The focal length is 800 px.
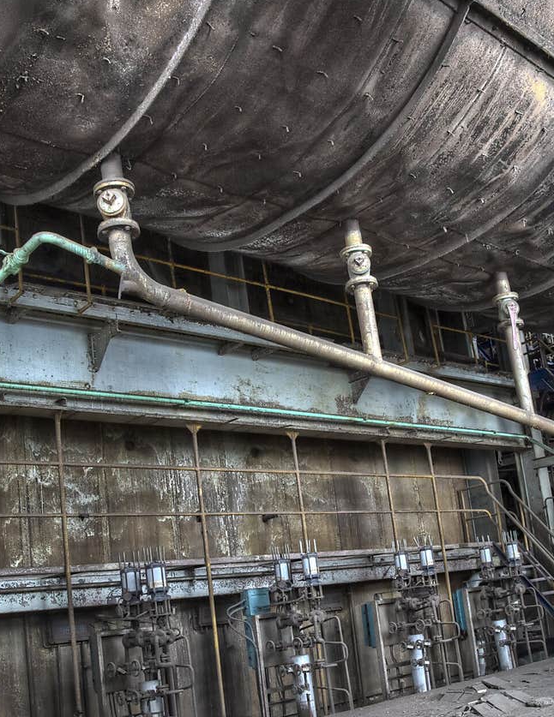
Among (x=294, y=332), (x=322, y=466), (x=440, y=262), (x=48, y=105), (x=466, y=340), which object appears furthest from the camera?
(x=466, y=340)

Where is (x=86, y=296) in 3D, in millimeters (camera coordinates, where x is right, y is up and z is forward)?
(-1978, 636, 8330)

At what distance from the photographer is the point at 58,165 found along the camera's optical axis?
587 centimetres

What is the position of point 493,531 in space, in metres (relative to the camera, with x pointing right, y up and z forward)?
(3.48, -2.78, 12.64)

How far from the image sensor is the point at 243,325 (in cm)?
641

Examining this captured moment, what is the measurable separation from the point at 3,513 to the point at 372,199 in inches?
191

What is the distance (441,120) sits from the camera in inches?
263

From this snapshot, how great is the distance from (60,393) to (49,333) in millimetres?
755

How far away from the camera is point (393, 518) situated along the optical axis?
10.3 metres

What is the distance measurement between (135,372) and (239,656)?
3539mm

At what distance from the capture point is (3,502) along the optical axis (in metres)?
8.22

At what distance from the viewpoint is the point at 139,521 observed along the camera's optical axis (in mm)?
9150

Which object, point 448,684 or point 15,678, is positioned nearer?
point 15,678

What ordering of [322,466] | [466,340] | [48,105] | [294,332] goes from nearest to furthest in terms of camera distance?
1. [48,105]
2. [294,332]
3. [322,466]
4. [466,340]

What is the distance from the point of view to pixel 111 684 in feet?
25.5

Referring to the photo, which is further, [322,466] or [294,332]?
[322,466]

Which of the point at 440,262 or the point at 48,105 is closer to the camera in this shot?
the point at 48,105

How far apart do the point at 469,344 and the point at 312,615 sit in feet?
20.5

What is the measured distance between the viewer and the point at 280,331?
6.64m

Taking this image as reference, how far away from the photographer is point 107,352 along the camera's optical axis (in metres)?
8.67

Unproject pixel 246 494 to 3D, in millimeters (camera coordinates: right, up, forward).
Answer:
(-395, -1770, 10268)

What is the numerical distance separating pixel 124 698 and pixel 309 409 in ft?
13.7

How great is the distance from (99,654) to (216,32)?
565cm
